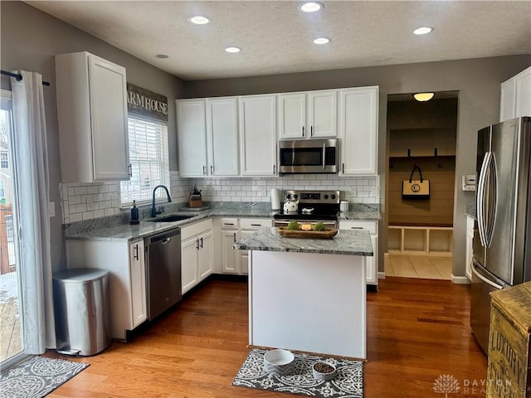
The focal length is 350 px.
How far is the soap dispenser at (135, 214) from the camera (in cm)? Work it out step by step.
Endpoints: (133, 200), (134, 224)
Real size ≈ 25.4 cm
Size in the image = sqrt((134 - 133)^2 + (224 - 200)^2) = 24 px
Distance = focal length * real size / size in the image = 350 * 25.4 / 24 = 370.4 cm
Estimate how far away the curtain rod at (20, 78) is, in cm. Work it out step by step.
Endpoints: (0, 73), (49, 82)
Real size ≈ 35.6 cm
Size in the image = sqrt((49 - 0)^2 + (82 - 73)^2) = 50 px
Distance = focal length * real size / size in the image = 350 * 35.6 / 50 = 249.2 cm
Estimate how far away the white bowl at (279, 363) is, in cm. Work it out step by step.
Endpoints: (263, 362), (294, 362)
Real size ≈ 21.3 cm
Size in the image = 294 - 263 = 31 px
Distance = focal length * real size / size in the image = 350 * 21.3 / 31 = 240.5 cm
